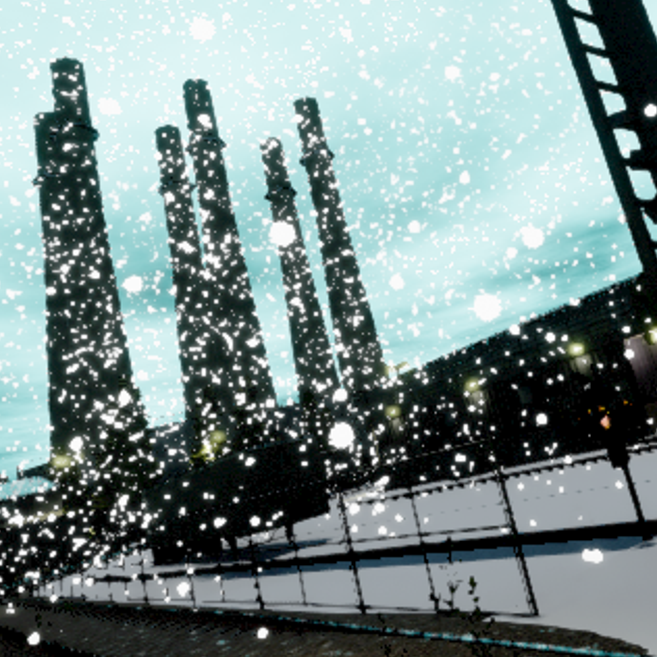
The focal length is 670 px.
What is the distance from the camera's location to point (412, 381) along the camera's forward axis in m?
48.8

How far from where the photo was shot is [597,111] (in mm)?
6510

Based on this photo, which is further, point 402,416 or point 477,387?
point 402,416

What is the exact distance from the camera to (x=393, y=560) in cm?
1892

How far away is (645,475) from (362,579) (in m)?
10.3

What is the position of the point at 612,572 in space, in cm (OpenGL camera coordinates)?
(383, -323, -872)

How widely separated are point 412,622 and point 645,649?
381 cm

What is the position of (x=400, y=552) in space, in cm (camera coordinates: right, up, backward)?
(200, -566, -1758)

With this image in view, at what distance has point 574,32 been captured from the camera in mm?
6645

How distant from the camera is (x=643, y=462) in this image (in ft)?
81.7

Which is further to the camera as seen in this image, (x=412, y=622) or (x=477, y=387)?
(x=477, y=387)

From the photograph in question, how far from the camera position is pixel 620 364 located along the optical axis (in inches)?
1311

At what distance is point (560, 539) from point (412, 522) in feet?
32.2

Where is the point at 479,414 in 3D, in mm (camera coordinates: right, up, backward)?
(10077, -5500, -42920)

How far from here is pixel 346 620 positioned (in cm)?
1051

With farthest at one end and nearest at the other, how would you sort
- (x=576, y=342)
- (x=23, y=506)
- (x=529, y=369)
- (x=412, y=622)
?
(x=23, y=506), (x=529, y=369), (x=576, y=342), (x=412, y=622)

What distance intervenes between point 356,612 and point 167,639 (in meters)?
3.85

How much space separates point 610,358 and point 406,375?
17940 mm

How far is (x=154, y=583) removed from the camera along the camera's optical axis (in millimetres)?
31959

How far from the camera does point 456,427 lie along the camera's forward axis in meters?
44.9

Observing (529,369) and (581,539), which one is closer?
(581,539)

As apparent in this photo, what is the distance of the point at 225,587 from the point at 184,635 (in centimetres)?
1043

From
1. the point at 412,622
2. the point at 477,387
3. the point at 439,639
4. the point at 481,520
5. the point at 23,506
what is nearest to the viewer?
the point at 439,639
